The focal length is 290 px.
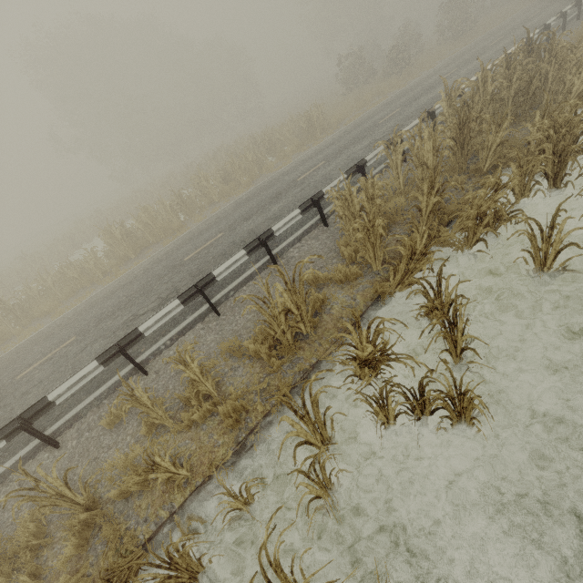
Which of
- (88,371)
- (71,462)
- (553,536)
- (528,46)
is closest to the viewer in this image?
(553,536)

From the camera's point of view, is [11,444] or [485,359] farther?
[11,444]

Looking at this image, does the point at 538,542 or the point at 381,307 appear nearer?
the point at 538,542

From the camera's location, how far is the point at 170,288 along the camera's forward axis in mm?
9047

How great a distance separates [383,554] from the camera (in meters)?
3.35

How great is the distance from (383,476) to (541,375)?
264cm

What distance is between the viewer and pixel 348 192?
6.41m

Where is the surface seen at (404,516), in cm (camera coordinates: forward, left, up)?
(354, -136, -272)

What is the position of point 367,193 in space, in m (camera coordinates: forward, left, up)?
(6.37, -1.66, 2.14)

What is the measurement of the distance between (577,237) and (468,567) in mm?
6029

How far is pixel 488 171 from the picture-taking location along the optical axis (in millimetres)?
7562

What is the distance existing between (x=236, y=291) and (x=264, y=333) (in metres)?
2.73

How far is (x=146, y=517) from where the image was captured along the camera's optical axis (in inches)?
160

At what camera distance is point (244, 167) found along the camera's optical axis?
18.2m

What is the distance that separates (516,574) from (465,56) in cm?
2568

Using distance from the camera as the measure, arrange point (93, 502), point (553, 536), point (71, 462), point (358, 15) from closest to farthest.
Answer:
point (553, 536), point (93, 502), point (71, 462), point (358, 15)

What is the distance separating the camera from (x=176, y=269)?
33.2 ft

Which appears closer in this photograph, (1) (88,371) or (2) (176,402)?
(2) (176,402)

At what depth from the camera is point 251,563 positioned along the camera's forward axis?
3.78 metres

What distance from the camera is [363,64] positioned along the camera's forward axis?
2648 centimetres
